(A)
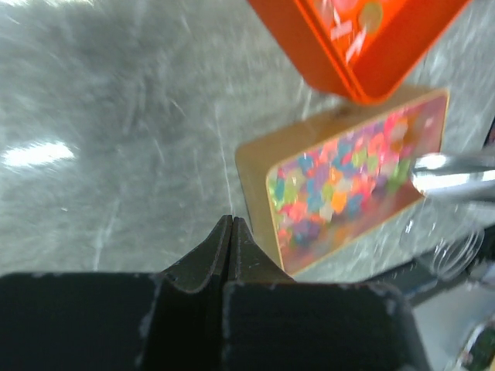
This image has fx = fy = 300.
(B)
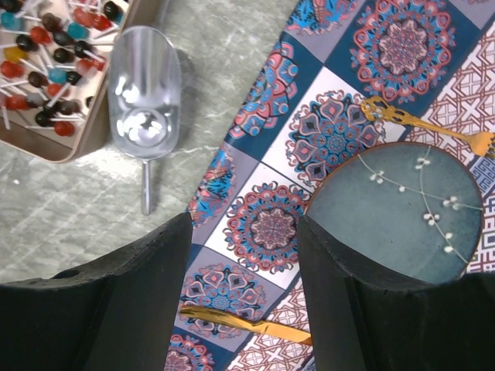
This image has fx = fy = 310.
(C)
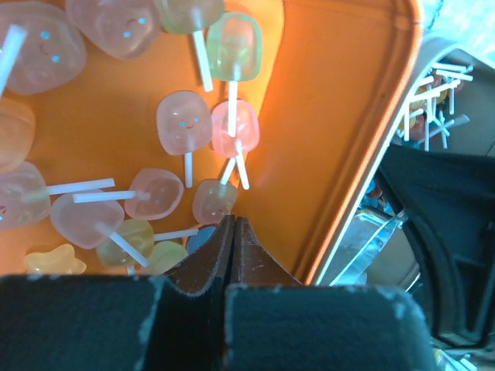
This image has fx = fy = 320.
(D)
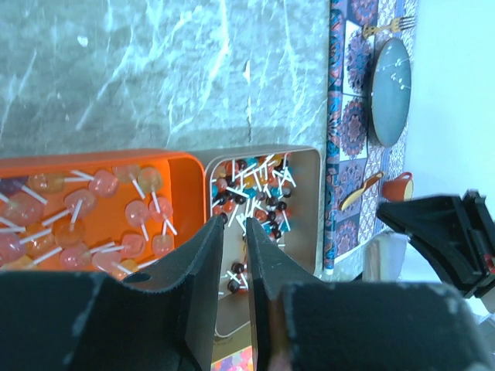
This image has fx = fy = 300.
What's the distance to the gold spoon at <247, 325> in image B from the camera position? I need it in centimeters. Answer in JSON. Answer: {"result_cm": 38}
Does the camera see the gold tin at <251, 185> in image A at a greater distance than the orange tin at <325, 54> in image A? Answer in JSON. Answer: {"result": true}
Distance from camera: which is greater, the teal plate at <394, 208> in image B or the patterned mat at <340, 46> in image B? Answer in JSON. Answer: {"result": "teal plate"}
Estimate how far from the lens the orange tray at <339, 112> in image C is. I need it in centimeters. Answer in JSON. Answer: {"result_cm": 12}
